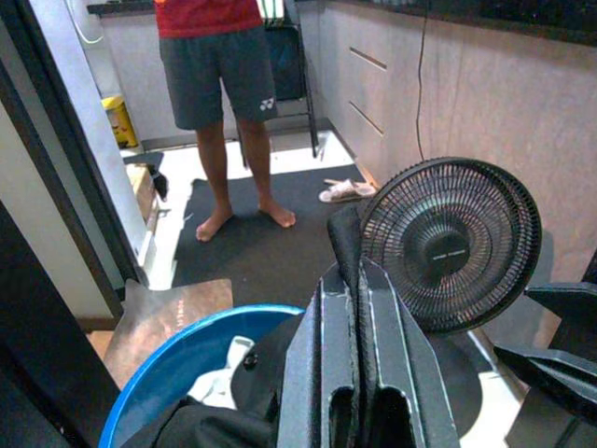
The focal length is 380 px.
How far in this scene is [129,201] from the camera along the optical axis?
48.33 inches

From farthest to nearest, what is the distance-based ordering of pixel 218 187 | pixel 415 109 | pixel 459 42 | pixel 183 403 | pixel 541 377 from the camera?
1. pixel 218 187
2. pixel 415 109
3. pixel 459 42
4. pixel 183 403
5. pixel 541 377

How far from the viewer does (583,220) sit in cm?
64.5

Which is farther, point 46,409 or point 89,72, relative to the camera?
point 89,72

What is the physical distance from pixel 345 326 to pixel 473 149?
37.76 inches

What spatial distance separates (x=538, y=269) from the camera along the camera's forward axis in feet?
2.51

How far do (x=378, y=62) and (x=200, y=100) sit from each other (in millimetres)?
664

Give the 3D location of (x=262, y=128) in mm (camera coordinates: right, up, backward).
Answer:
(-138, 353, -1383)

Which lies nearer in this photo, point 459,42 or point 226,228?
point 459,42

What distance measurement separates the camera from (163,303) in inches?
46.61

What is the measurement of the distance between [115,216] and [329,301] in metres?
1.16

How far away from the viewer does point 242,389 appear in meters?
0.40

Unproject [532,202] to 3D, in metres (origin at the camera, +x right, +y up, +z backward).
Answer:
(0.399, 0.040, -0.648)

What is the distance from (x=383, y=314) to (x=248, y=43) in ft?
4.12

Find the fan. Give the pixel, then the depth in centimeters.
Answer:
(451,243), 66.7 centimeters

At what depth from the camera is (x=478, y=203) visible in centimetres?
66.1

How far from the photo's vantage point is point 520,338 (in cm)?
85.0

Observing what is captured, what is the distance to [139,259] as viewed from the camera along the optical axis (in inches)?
48.26
